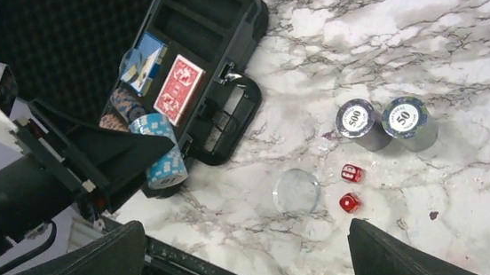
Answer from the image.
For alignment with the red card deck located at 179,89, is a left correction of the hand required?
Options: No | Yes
Yes
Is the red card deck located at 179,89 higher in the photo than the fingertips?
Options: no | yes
yes
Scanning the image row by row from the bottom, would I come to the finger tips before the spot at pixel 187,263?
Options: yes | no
no
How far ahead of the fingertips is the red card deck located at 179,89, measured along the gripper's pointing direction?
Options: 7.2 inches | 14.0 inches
14.0 inches
